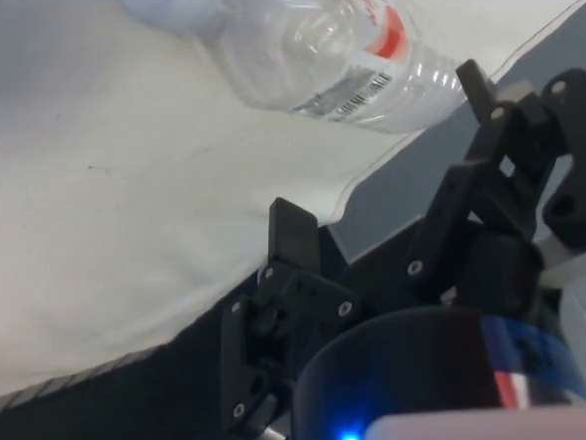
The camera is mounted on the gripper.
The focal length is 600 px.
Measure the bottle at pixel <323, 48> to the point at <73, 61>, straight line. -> Straight line: 4.2 inches.
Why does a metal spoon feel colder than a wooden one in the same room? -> Metal conducts heat away from your hand faster than wood does.
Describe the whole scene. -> A clear plastic bottle with a red and white label lies on a white surface near the top of the picture. A black gripper with jointed fingers reaches in from the lower right, with a bright blue light glowing on it. Darker areas show beyond the edge of the white surface.
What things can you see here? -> A clear plastic bottle, a white surface and a black robotic gripper with a blue light.
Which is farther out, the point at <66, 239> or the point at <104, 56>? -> It would be the point at <66, 239>.
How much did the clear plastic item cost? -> The photo can't tell me that.
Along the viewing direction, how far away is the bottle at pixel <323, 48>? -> It's about 8.9 inches away.
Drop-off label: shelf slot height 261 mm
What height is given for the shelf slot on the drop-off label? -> 261 mm
